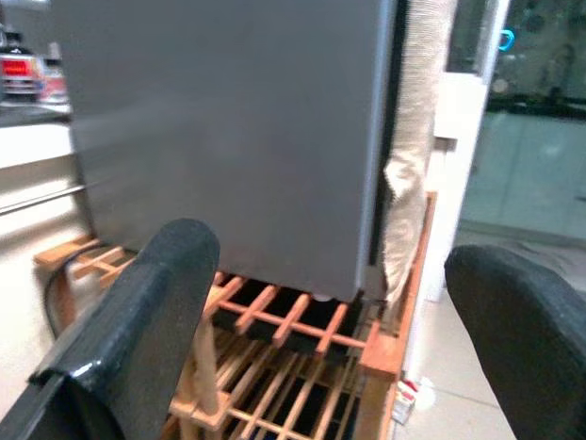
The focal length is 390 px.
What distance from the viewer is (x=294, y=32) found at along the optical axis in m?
0.332

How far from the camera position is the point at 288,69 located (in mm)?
348

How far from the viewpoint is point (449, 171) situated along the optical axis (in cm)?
84.2

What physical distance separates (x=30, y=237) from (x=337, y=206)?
0.410 meters

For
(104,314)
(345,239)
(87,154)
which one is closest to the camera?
(104,314)

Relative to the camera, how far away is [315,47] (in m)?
0.330

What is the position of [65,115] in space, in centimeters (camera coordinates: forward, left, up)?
(50.2, 29.4, 13.5)

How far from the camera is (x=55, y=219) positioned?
1.756 feet

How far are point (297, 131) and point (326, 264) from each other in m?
0.144

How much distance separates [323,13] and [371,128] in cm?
10.2

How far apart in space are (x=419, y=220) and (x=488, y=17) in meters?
1.072

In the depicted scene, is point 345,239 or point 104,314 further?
point 345,239

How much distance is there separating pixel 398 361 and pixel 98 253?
16.42 inches

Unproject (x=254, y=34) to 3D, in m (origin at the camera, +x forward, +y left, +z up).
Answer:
(0.348, 0.035, 0.167)

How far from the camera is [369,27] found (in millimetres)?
306

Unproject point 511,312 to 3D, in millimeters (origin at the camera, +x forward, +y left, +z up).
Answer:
(76, -43, -18)

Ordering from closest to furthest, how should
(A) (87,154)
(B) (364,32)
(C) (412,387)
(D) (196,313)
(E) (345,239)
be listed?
(D) (196,313), (B) (364,32), (E) (345,239), (A) (87,154), (C) (412,387)

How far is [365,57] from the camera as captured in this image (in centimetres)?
31.7

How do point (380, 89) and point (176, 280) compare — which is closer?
point (176, 280)

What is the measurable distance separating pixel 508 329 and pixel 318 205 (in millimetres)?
318

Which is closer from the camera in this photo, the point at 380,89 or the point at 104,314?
the point at 104,314

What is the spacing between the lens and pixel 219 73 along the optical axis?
380mm

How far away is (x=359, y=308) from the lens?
0.437 m
